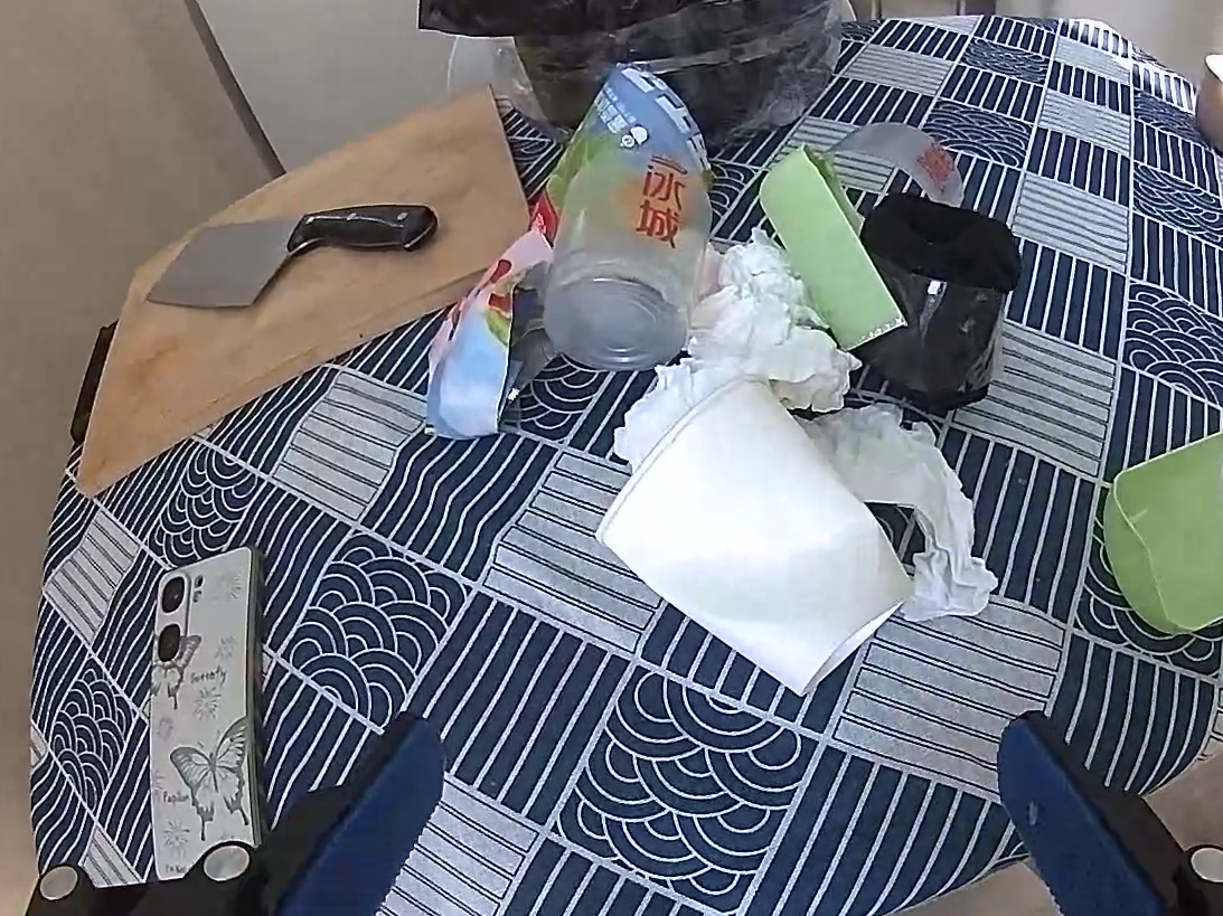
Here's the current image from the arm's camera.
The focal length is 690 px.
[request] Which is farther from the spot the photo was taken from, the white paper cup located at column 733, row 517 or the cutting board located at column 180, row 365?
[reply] The cutting board
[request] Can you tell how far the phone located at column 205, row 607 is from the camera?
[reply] 26.3cm
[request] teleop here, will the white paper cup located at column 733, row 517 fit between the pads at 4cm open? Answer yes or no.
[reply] No
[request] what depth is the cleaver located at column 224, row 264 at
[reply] 37.0cm
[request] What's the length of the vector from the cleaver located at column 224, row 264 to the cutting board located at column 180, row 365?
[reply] 8.8cm
